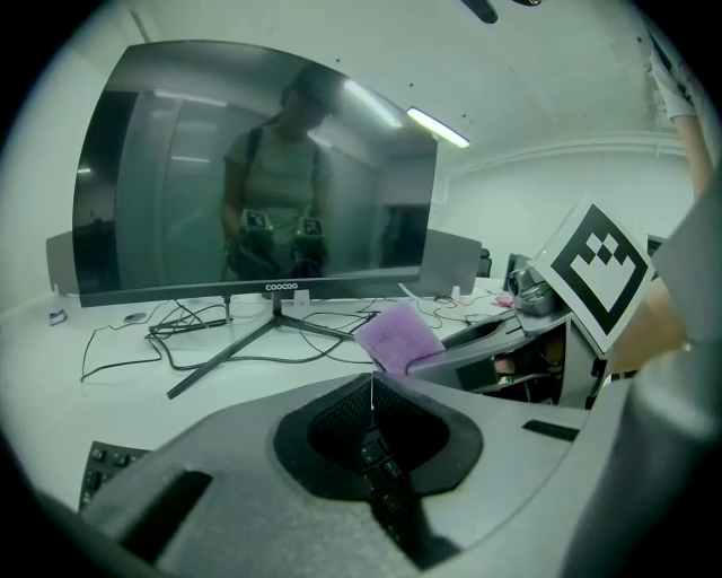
The depth at the spot at (307, 288) is 24.8cm.
Along the camera's viewing axis, the spot at (355, 172) is 23.9cm out.
Between the spot at (263, 150) and the spot at (379, 147), the one lying at greater depth is the spot at (379, 147).
The picture puts the spot at (459, 262) at a depth of 60.7cm.
The distance between the lens and the spot at (406, 189) is 30.9cm.
